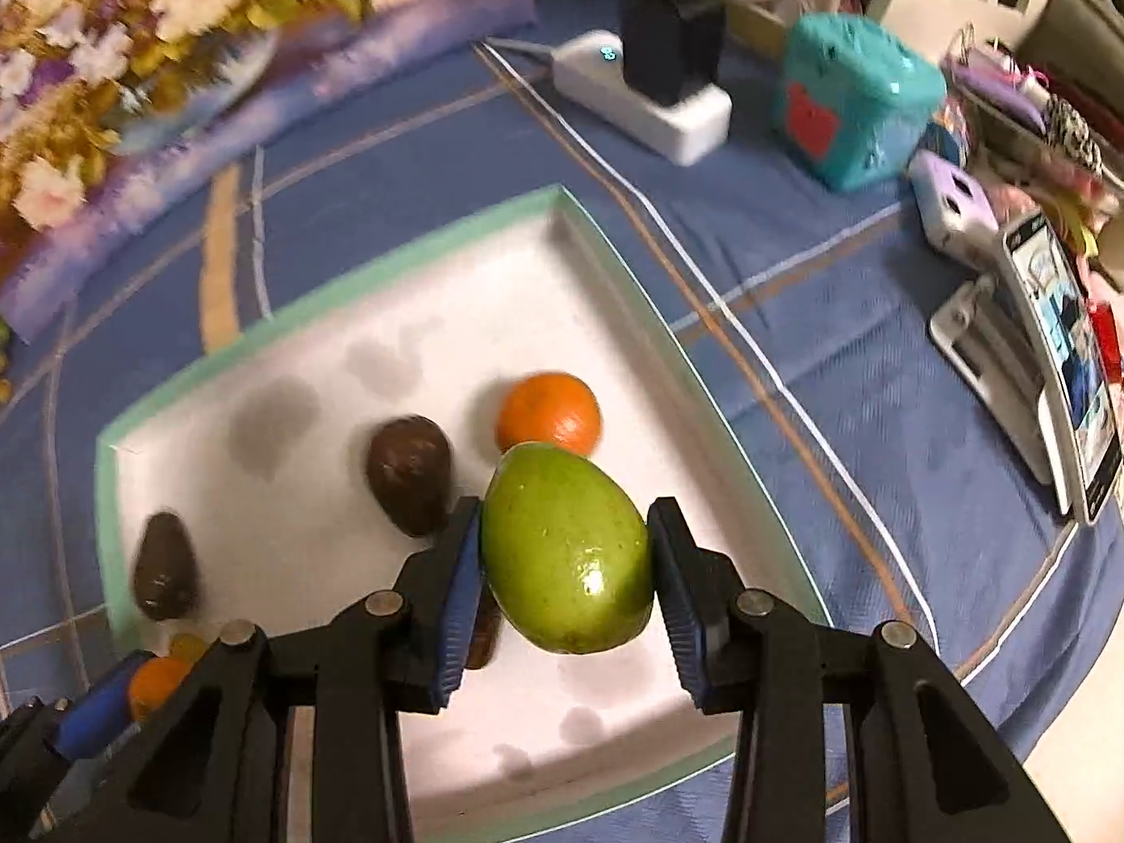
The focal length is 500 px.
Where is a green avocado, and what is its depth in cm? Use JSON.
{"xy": [565, 547], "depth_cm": 9.9}
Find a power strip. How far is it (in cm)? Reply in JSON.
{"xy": [645, 96], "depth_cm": 24.5}
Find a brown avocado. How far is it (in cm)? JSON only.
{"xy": [409, 475], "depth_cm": 17.1}
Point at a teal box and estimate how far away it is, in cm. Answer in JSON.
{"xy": [855, 96], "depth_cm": 18.8}
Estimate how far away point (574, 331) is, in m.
0.219
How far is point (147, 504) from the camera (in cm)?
20.1
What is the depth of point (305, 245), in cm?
25.5
